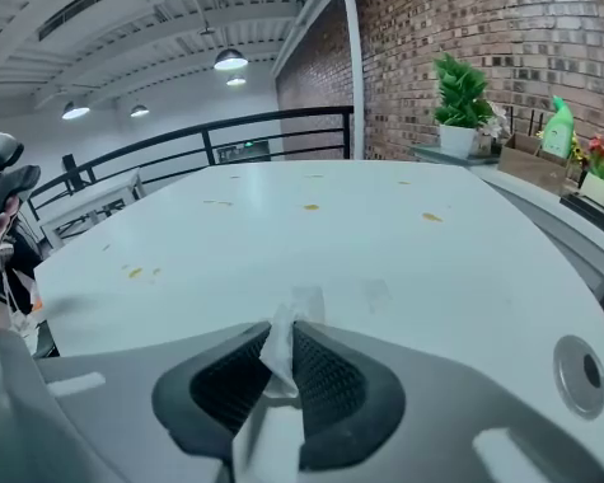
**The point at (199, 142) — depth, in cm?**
430.1 centimeters.

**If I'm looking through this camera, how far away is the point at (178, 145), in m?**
4.049 meters.

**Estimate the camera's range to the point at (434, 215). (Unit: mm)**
215 millimeters.

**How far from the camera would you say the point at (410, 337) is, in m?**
0.105 meters.

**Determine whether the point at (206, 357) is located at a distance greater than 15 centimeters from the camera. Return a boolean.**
False

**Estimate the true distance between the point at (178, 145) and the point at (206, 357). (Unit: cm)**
569.5 centimeters.

